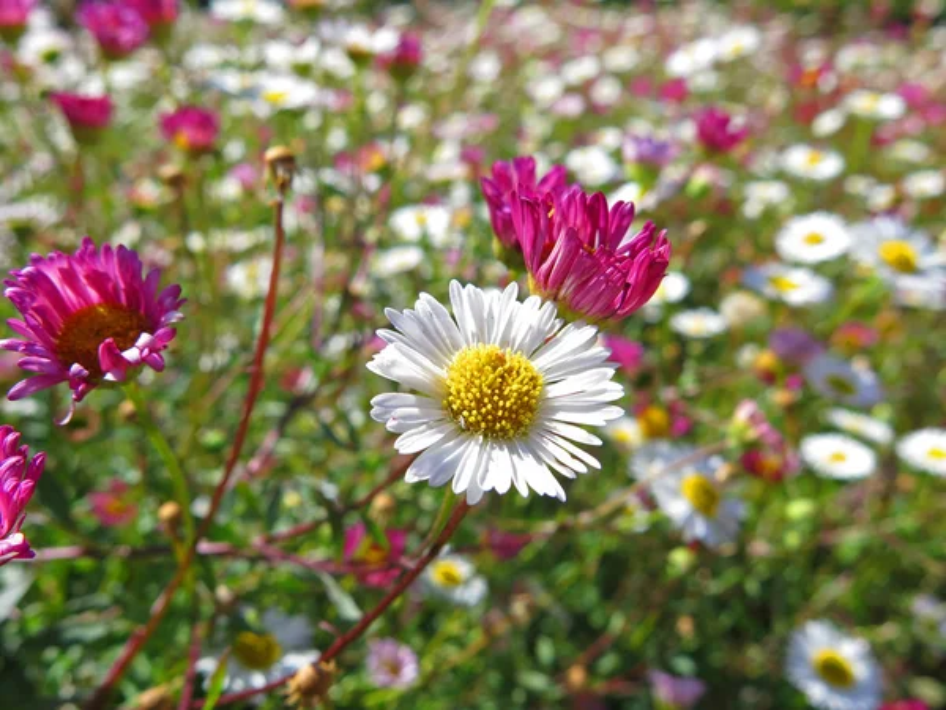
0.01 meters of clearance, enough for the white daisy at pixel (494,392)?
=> no
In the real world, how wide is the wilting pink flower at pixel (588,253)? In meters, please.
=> roughly 0.013 meters
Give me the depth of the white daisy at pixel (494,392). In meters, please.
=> roughly 0.089 meters
